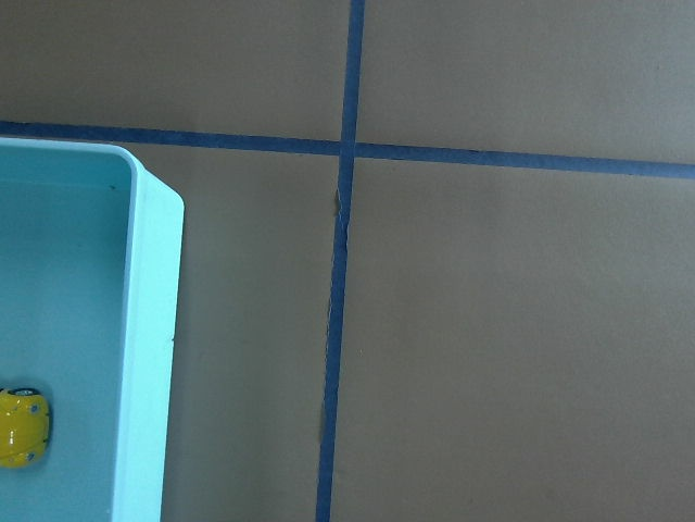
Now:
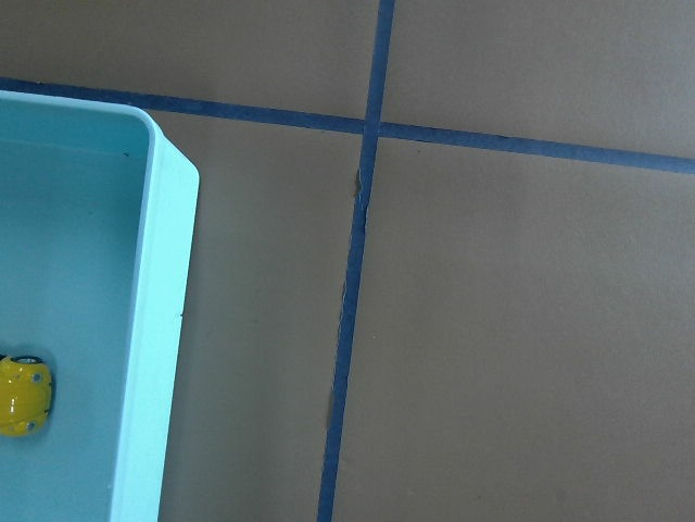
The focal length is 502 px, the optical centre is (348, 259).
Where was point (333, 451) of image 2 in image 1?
[328, 465]
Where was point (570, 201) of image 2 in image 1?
[542, 209]
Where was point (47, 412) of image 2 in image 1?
[45, 442]
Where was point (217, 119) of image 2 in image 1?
[198, 148]
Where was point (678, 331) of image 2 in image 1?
[654, 328]
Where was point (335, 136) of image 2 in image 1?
[312, 159]
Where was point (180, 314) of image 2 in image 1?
[171, 340]
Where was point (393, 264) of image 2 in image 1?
[376, 279]
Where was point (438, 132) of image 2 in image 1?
[411, 149]
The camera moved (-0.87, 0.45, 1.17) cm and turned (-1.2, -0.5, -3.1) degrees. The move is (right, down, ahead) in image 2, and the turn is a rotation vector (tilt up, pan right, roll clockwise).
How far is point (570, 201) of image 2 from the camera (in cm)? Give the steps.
In image 1: (542, 209)
Lens distortion: small
Without the rotation = (542, 209) rotated by (1.2, 0.5, 3.1) degrees = (550, 209)
Parallax in x = 550 - 570 = -20 px
Pixels from centre = 550 - 348 = 202 px
Depth = (focal length × move right - pixels from centre × move ahead) / parallax = (502 × (-0.87) - 202 × 1.17) / (-20) = (-436.74 - 236.34) / (-20) = -673.08 / (-20) = 33.7 cm
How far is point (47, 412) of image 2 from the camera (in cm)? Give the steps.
In image 1: (45, 442)
Lens distortion: small
Without the rotation = (45, 442) rotated by (1.2, 0.5, 3.1) degrees = (44, 413)
Parallax in x = 44 - 47 = -3 px, too small to triangulate
Depth ≈ 33.9 cm
